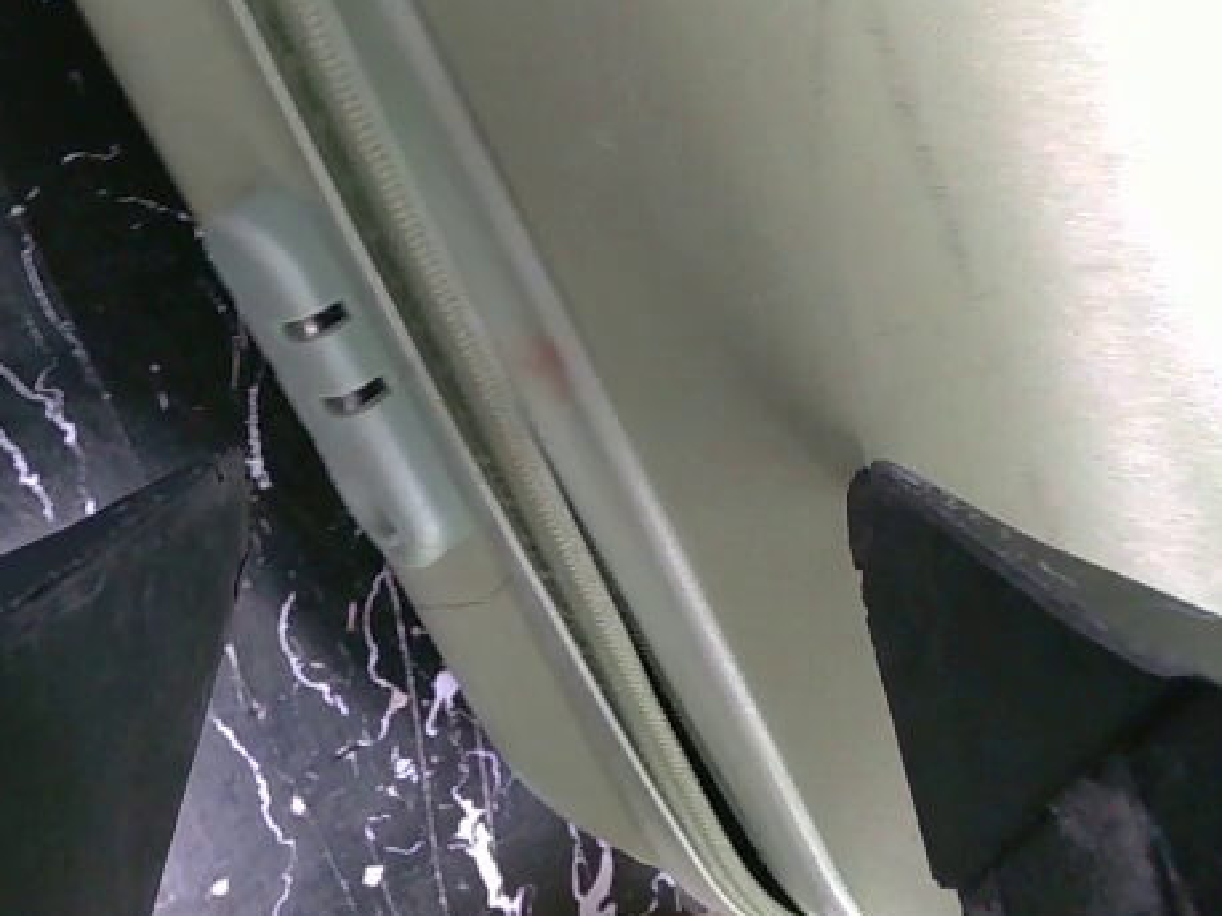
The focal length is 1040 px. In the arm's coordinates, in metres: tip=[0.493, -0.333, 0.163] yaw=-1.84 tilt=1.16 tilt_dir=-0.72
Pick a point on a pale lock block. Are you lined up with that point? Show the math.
Pale lock block: pixel (342, 403)
Going straight down, the gripper lands at: (124, 462)
Offset right in the image ≈ 0.006 m
Offset up in the image ≈ 0.013 m
Image right, in the arm's axes = (cos(yaw), sin(yaw)) = (cos(-1.84), sin(-1.84)) = (-0.266, -0.964)
Image up, in the arm's axes = (-sin(yaw), cos(yaw)) = (0.964, -0.266)
Move = offset right * image right + offset up * image up = 0.006 * (-0.266, -0.964) + 0.013 * (0.964, -0.266) = (0.011, -0.009) m
Target = tip + move = (0.493, -0.333) + (0.011, -0.009) = (0.504, -0.342) m
Distance to move = sqrt(0.011^2 + (-0.009)^2) = 0.014 m
Lined up (within 0.02 m)? 0.014 < 0.02, so yes
